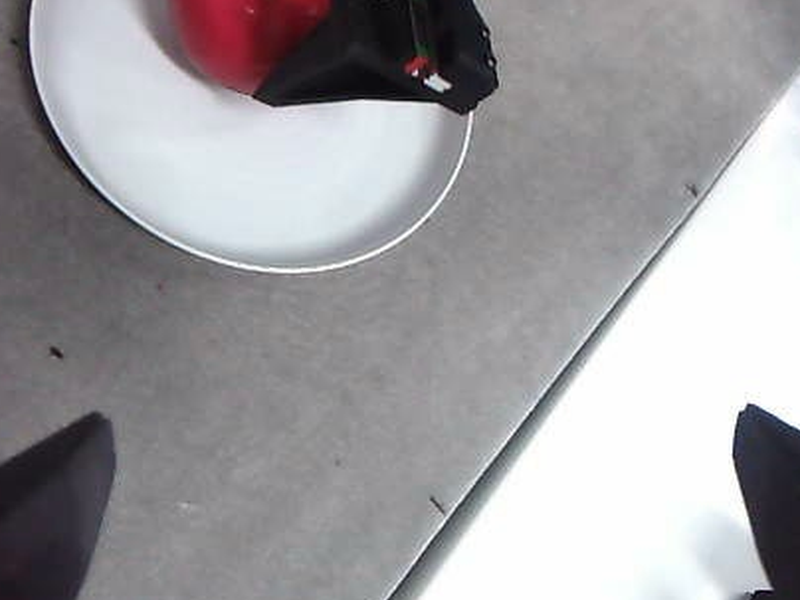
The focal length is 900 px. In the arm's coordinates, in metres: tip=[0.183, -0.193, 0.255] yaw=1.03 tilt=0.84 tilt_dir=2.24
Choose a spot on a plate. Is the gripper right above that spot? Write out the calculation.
Plate: pixel (260, 187)
Where the gripper would land: (191, 548)
Offset right in the image ≈ 0.012 m
Offset up in the image ≈ 0.140 m
Image right, in the arm's axes = (cos(yaw), sin(yaw)) = (cos(1.03), sin(1.03)) = (0.515, 0.857)
Image up, in the arm's axes = (-sin(yaw), cos(yaw)) = (-0.857, 0.515)
Move = offset right × image right + offset up × image up = 0.012 × (0.515, 0.857) + 0.140 × (-0.857, 0.515) = (-0.114, 0.082) m
Goal = tip + move = (0.183, -0.193) + (-0.114, 0.082) = (0.069, -0.111) m
Distance to move = √((-0.114)² + 0.082²) = 0.140 m
Lined up (within 0.02 m)? 0.140 ≥ 0.02, so no
